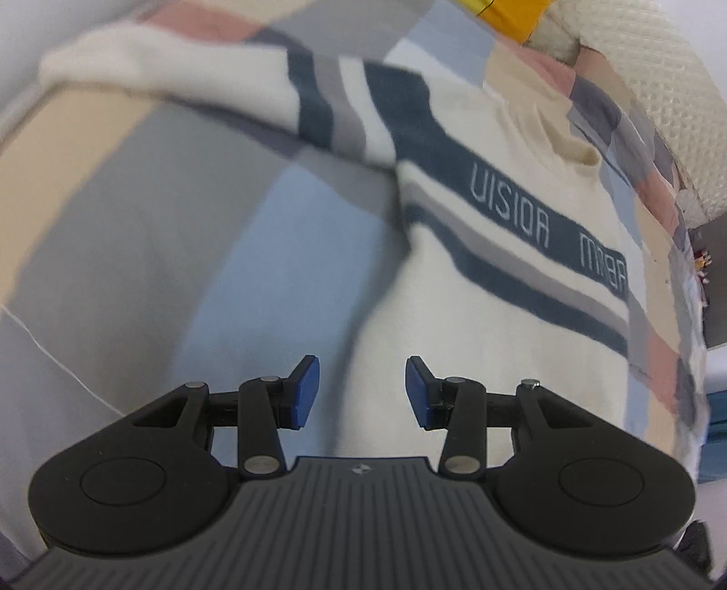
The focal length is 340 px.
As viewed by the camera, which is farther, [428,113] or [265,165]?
[428,113]

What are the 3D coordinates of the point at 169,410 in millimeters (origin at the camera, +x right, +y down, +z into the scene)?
(-56, 35, 81)

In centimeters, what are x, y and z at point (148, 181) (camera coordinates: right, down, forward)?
(-19.3, -9.4, 24.9)

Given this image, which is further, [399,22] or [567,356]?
[399,22]

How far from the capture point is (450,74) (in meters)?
0.49

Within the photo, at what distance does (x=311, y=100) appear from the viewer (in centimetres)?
33.9

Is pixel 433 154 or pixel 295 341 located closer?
pixel 295 341

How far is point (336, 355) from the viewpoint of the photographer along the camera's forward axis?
269mm

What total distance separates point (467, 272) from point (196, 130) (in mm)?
308

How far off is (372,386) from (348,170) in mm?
212

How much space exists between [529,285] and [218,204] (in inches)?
13.35

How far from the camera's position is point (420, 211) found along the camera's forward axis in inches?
13.12

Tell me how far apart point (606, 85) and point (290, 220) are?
3.722 ft

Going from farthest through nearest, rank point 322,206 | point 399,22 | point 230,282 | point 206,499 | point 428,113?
point 399,22
point 428,113
point 322,206
point 230,282
point 206,499

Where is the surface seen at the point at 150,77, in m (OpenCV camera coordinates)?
(-0.243, -0.236, 0.273)

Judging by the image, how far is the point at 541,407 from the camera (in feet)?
0.28

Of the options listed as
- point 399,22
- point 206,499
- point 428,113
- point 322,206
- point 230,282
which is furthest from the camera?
point 399,22

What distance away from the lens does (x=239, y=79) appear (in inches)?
12.02

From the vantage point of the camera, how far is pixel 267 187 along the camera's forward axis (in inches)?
11.61

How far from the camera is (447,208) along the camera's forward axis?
35.2 centimetres

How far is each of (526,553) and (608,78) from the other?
4.246ft

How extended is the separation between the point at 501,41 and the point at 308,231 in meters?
0.78

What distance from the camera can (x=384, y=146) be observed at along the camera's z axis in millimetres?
360
